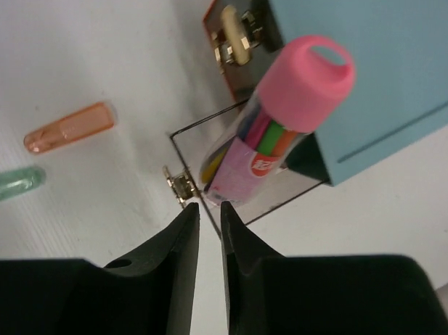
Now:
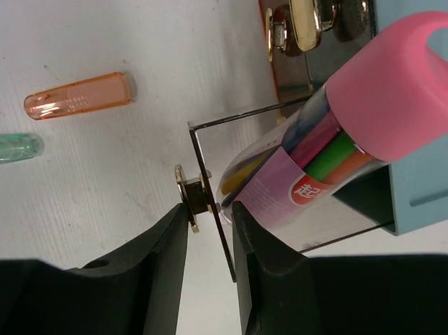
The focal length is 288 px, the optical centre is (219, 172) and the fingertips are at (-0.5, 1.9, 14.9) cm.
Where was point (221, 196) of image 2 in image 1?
[202, 184]
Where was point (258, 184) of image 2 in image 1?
[226, 168]
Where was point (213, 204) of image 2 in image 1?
[197, 191]
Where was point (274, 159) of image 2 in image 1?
[234, 146]
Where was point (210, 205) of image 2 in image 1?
[194, 191]
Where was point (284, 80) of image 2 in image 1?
[238, 85]
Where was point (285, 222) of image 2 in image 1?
[254, 194]
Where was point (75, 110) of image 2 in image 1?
[68, 140]
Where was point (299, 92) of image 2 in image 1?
[249, 93]
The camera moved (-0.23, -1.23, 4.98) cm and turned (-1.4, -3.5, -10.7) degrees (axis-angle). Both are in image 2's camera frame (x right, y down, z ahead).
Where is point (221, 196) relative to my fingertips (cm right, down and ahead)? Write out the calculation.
Same point in image 1: (202, 184)
Lens distortion: small
Without the rotation = (202, 184) rotated by (1.4, 3.5, 10.7) degrees = (218, 175)
Disparity in y = 175 - 196 = -21 px
Pixels from centre = 175 - 172 = 3 px
Depth = (focal length · move down - pixels from centre · move ahead) / disparity = (288 · (-1.23) - 3 · 4.98) / (-21) = (-354.24 - 14.94) / (-21) = -369.18 / (-21) = 17.6 cm
Right of the camera = (x - centre x) · depth / focal length = (221 - 219) · 17.6 / 288 = 0.1 cm
Down from the camera = (y - centre y) · depth / focal length = (196 - 172) · 17.6 / 288 = 1.5 cm
Offset = (right, down, depth) - fingertips = (0.1, 1.5, 17.6) - (-0.5, 1.9, 14.9) = (0.6, -0.4, 2.7) cm
Between the fingers? no
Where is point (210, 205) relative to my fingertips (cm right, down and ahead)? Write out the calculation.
Same point in image 1: (194, 191)
Lens distortion: small
Without the rotation = (194, 191) rotated by (1.4, 3.5, 10.7) degrees = (209, 181)
Disparity in y = 181 - 205 = -24 px
Pixels from centre = 181 - 172 = 9 px
Depth = (focal length · move down - pixels from centre · move ahead) / disparity = (288 · (-1.23) - 9 · 4.98) / (-24) = (-354.24 - 44.82) / (-24) = -399.06 / (-24) = 16.6 cm
Right of the camera = (x - centre x) · depth / focal length = (210 - 219) · 16.6 / 288 = -0.5 cm
Down from the camera = (y - centre y) · depth / focal length = (205 - 172) · 16.6 / 288 = 1.9 cm
Offset = (right, down, depth) - fingertips = (-0.5, 1.9, 16.6) - (-0.5, 1.9, 14.9) = (0.0, 0.0, 1.7) cm
Between the fingers? maybe
